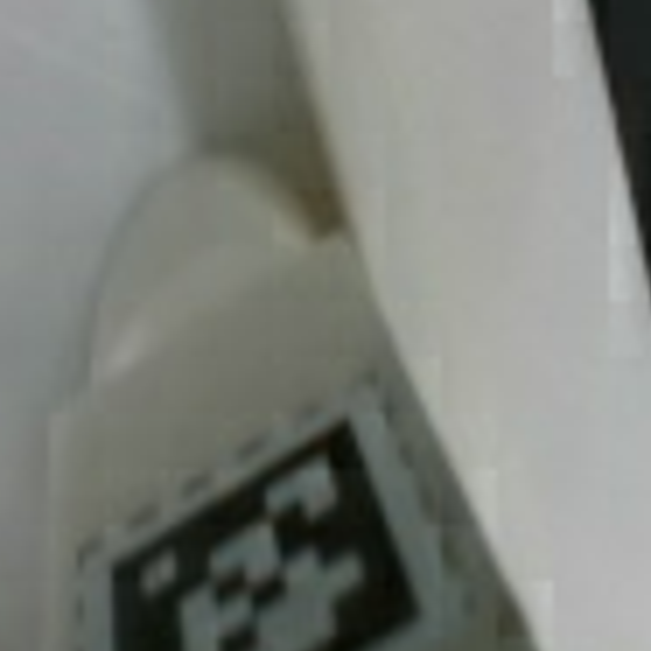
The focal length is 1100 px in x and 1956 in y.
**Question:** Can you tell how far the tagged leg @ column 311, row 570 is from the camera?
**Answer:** 8.1cm

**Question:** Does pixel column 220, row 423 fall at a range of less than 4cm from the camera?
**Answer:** No

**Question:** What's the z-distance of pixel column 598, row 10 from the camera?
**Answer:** 14.9cm

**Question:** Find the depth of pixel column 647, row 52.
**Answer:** 15.1cm

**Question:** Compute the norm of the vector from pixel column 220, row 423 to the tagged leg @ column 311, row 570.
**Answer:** 2.1cm

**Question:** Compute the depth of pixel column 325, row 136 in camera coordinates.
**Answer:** 11.7cm

